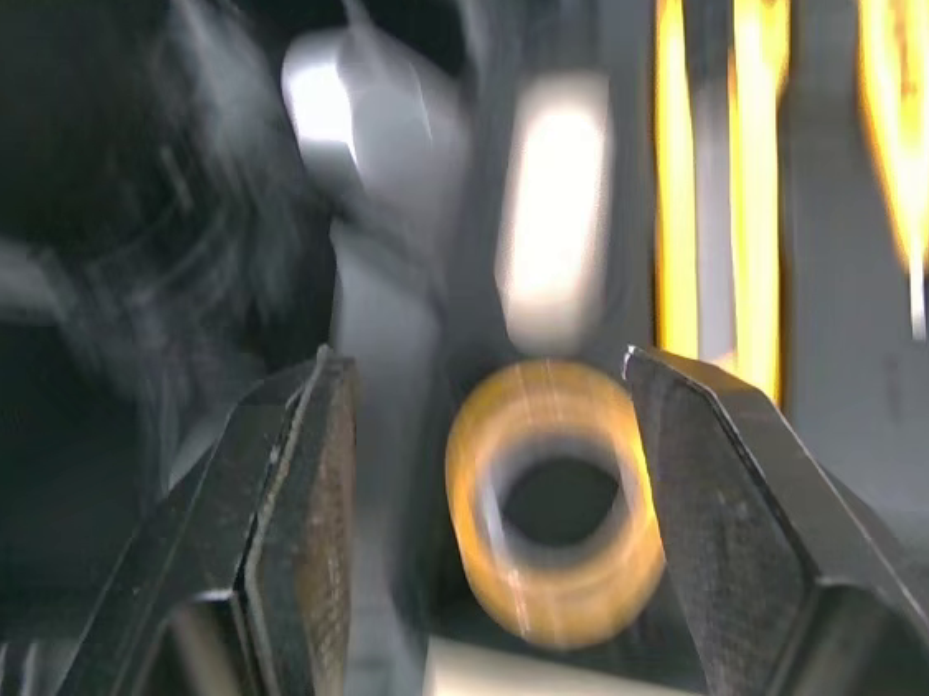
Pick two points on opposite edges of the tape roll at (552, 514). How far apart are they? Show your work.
True size ≈ 6.5 cm
Edge pixels: (522, 362), (579, 645)
Size in pixels = sqrt((579 - 522)^2 + (645 - 362)^2) = 289 px
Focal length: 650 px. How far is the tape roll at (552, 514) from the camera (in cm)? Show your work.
Depth = focal length * true size / size in pixels = 650 * 6.5 / 289 = 14.6 cm
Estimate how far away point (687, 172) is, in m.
0.168
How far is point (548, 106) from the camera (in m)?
0.190
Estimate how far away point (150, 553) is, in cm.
6.1
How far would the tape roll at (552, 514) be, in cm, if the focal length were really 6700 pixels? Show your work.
Depth = focal length * true size / size in pixels = 6700 * 6.5 / 289 = 150.7 cm
